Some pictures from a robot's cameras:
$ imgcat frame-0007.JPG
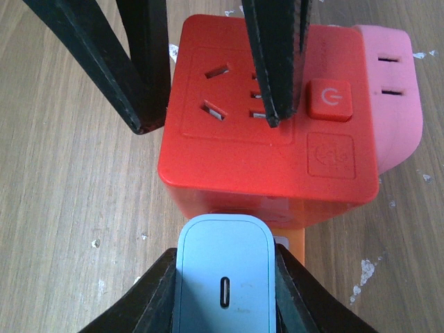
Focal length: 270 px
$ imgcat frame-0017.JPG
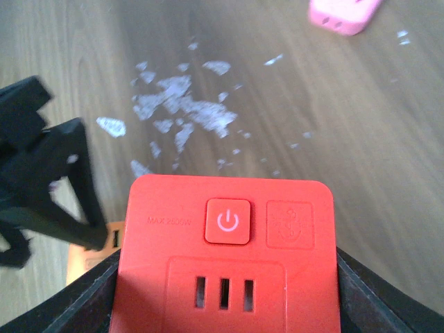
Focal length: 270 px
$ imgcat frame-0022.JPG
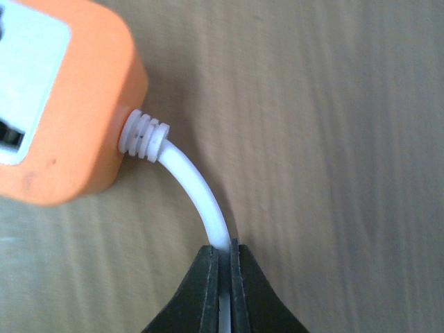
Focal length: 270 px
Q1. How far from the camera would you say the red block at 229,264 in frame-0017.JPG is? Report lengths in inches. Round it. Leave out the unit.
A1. 3

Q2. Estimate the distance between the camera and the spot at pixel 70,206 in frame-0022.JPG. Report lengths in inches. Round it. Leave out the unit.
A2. 4

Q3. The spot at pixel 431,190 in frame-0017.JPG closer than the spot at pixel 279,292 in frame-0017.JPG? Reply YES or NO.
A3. NO

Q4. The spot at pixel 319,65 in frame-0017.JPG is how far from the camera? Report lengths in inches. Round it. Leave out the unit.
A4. 10

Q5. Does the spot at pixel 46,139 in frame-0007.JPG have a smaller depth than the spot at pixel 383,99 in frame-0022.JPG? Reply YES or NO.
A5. NO

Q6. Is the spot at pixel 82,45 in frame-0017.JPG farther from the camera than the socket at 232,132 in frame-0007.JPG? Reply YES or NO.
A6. YES

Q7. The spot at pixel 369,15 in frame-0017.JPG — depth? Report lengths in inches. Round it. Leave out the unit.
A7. 10

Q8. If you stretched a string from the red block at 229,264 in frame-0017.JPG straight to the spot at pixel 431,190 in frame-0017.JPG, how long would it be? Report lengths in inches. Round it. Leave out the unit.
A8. 8

